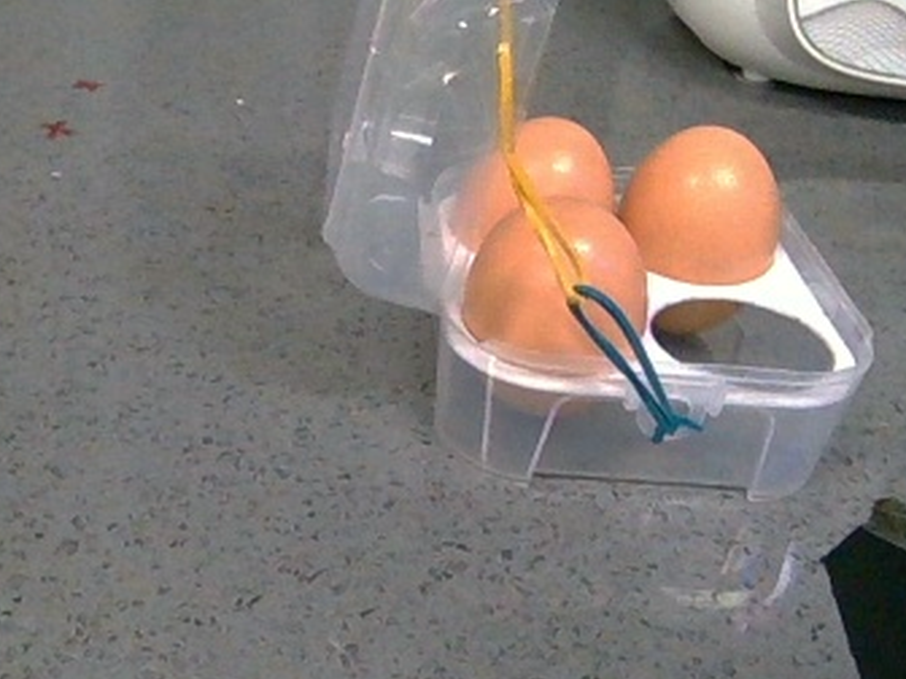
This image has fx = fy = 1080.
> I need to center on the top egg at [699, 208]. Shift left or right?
right
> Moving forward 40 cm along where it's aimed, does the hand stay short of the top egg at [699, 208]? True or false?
false
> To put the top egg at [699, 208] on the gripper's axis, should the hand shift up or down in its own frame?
down
